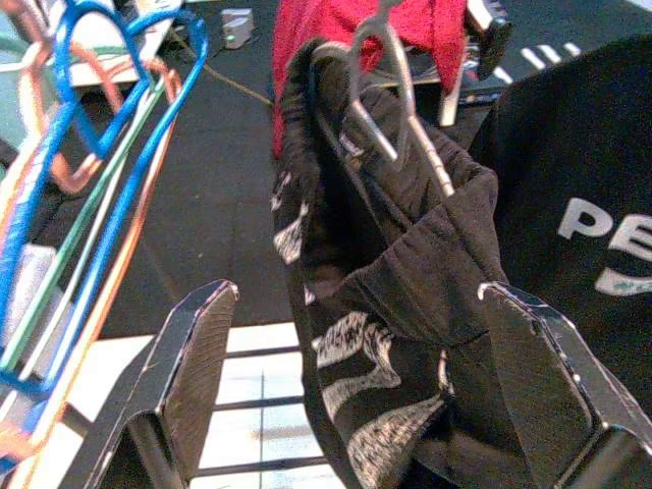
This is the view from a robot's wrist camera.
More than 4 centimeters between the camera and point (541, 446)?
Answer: Yes
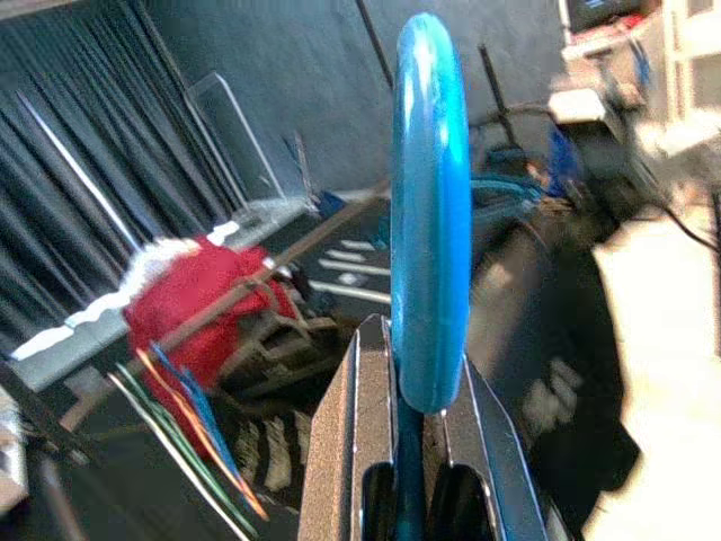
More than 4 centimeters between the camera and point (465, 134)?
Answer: Yes
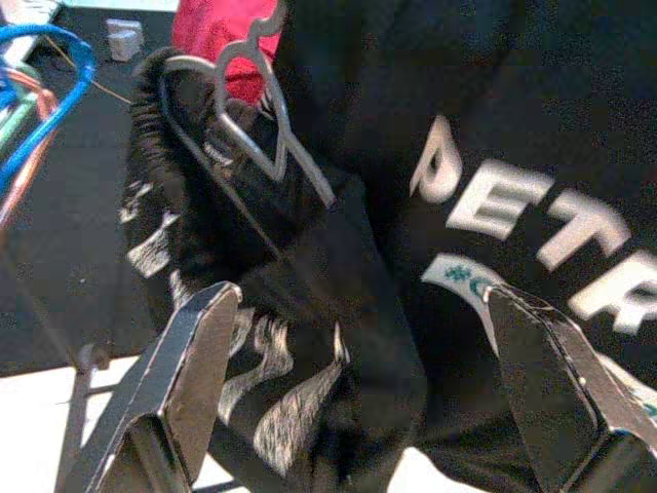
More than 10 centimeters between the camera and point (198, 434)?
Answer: No
